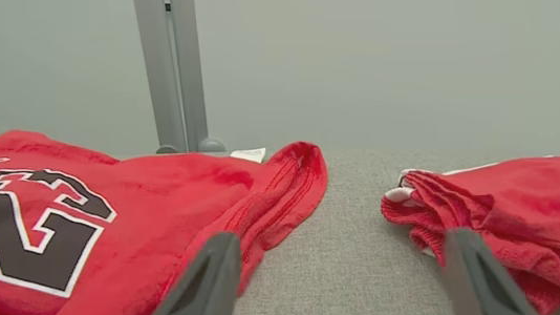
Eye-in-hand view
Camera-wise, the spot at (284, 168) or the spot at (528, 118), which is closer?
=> The spot at (284, 168).
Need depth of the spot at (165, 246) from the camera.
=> 265 millimeters.
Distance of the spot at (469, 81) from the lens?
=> 757 millimeters.
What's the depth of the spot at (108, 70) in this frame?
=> 735 millimeters.
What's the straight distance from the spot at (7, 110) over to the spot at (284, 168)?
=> 538 millimeters.
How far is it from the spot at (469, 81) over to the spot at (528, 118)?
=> 120 millimeters.
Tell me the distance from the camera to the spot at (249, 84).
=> 759 millimeters.
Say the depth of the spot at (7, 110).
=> 753 millimeters.
